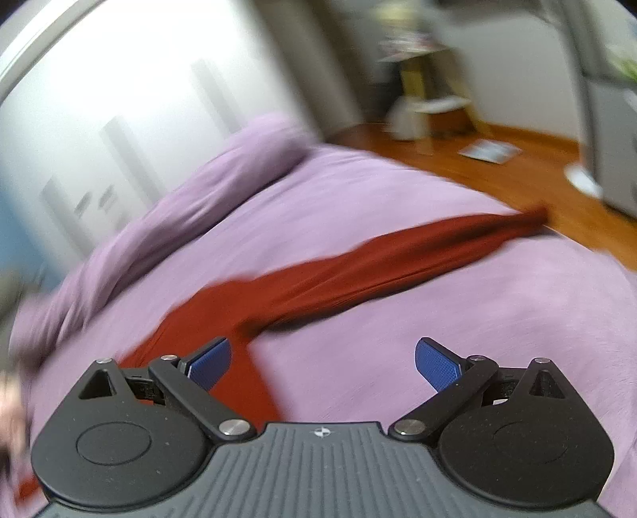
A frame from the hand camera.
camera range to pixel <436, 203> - 41.4 cm
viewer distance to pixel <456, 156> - 164.8 cm
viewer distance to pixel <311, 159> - 94.5 cm
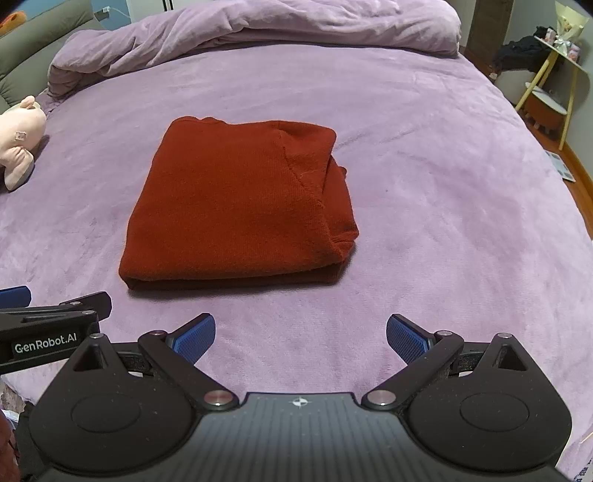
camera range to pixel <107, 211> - 32.6 cm
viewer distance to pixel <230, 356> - 21.8 cm
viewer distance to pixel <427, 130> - 39.0 cm
